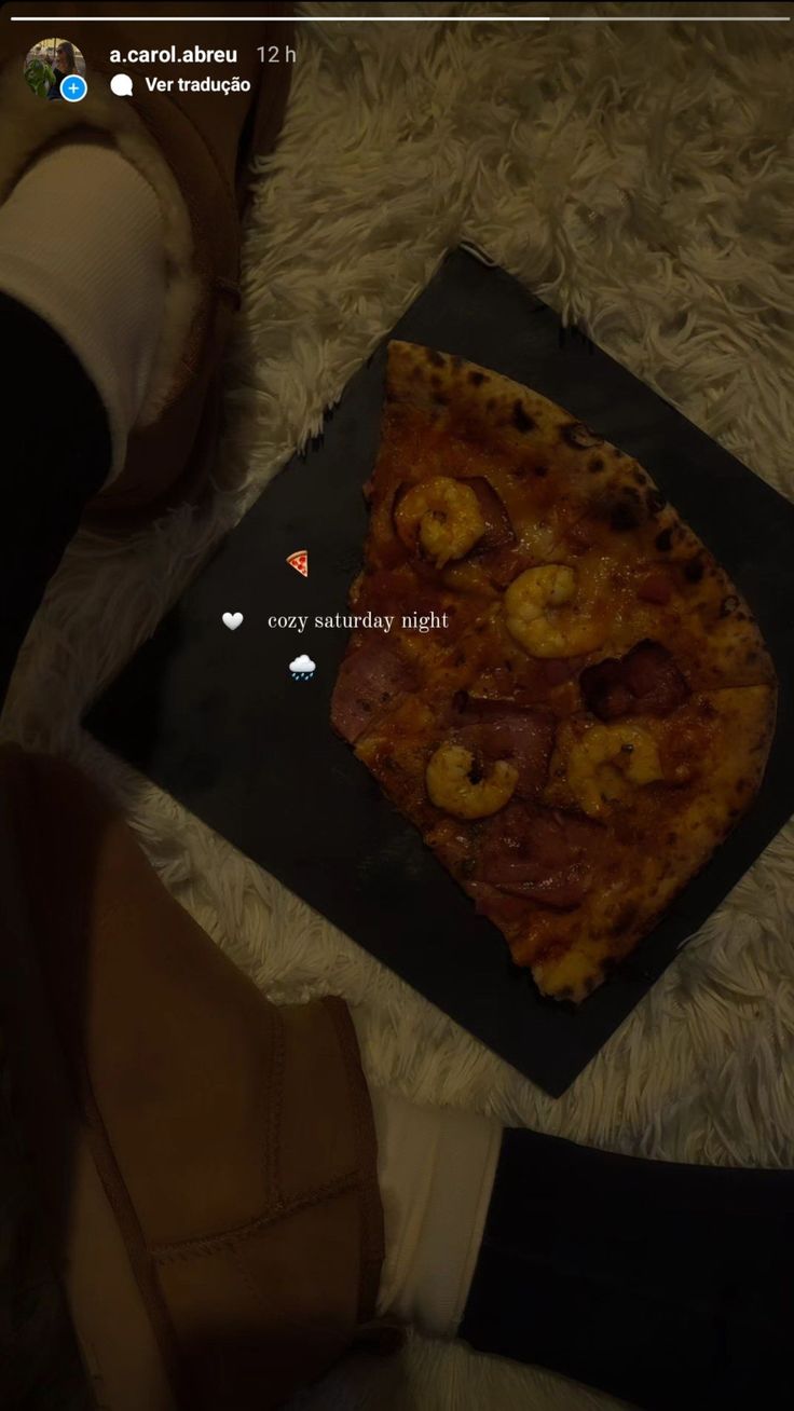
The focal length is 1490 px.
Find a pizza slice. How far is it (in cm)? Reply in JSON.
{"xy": [547, 670], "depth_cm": 62.9}
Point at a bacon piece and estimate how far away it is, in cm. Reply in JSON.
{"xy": [541, 853], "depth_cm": 62.9}
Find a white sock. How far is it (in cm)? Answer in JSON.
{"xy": [432, 1205], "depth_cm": 62.7}
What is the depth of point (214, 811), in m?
0.648
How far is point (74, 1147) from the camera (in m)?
0.599
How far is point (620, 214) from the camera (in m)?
0.644
